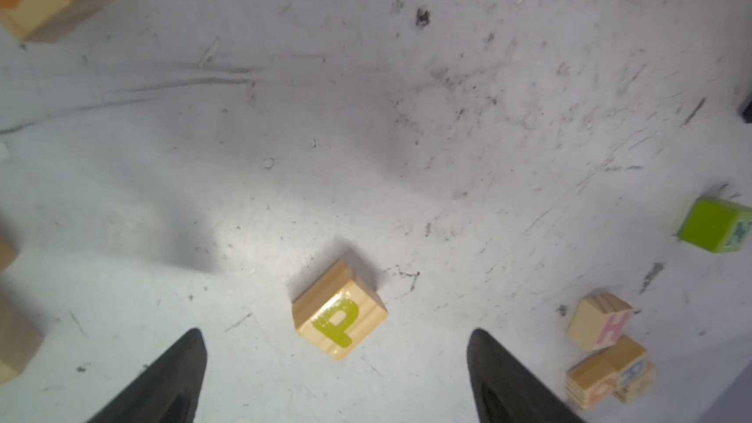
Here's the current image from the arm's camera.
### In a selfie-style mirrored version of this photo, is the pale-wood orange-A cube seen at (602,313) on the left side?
Yes.

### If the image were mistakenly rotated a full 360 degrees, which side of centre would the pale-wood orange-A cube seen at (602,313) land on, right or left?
Right.

